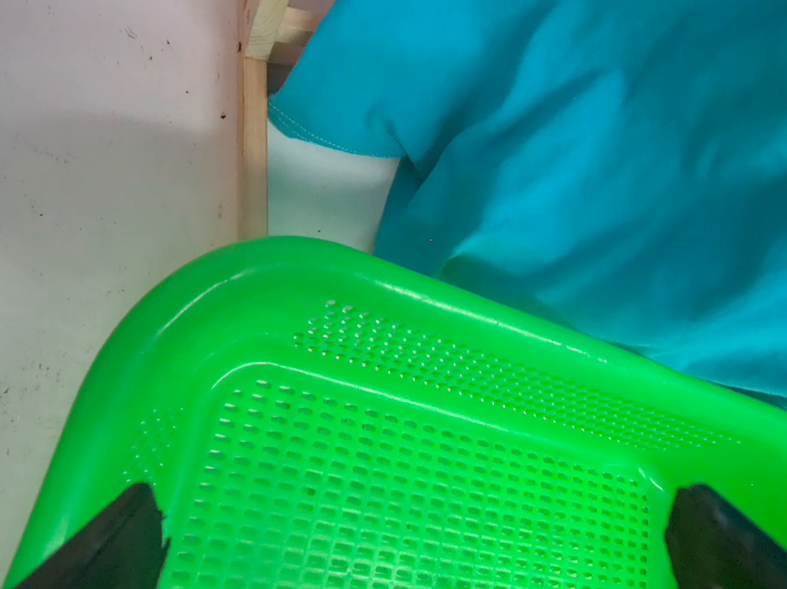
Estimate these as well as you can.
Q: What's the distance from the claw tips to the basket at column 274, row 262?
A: The basket at column 274, row 262 is located 10.5 centimetres from the end effector's fingertips.
